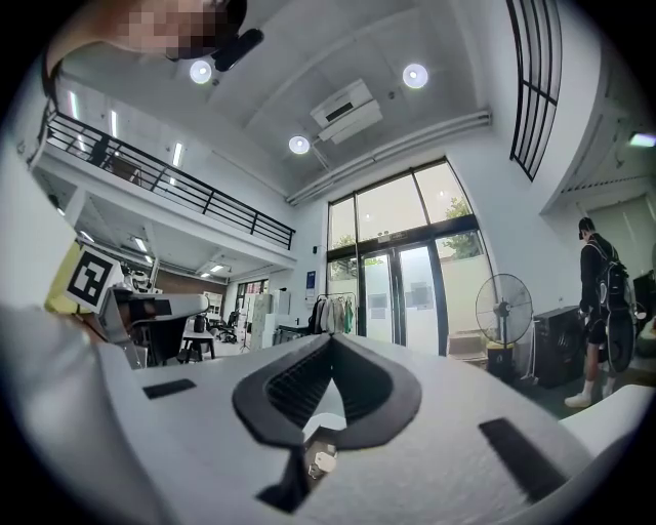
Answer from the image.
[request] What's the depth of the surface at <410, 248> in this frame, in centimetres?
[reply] 283.7 cm.
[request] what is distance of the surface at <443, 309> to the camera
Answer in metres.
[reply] 2.139 m.
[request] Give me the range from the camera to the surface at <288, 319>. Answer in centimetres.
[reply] 382.7 cm.
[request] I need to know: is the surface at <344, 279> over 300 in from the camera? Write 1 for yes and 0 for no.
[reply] 0
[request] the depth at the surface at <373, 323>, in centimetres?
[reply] 286.7 cm.
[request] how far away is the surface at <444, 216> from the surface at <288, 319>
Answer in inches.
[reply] 169.6 in.
